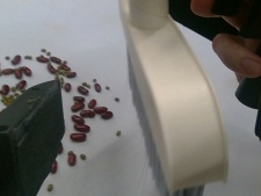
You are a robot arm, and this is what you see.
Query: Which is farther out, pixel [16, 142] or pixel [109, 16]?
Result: pixel [109, 16]
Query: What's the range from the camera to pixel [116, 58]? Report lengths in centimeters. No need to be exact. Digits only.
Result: 38
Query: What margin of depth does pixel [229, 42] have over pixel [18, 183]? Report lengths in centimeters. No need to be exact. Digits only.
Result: 9
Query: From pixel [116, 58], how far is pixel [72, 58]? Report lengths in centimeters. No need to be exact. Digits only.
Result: 7
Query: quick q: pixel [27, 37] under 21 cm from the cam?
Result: No
